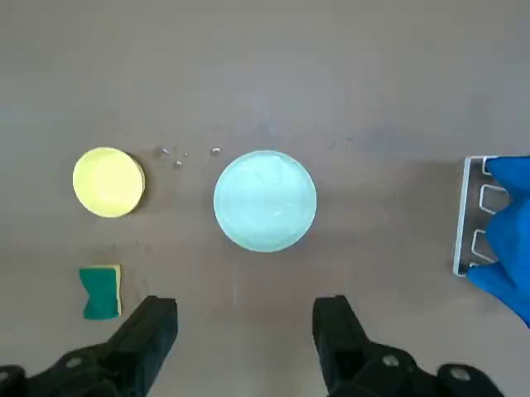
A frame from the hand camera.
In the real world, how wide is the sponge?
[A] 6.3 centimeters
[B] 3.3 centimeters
A
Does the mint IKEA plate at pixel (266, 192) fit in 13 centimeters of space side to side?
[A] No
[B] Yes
A
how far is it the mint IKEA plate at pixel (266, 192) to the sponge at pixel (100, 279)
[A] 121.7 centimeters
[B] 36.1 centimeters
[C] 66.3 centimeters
B
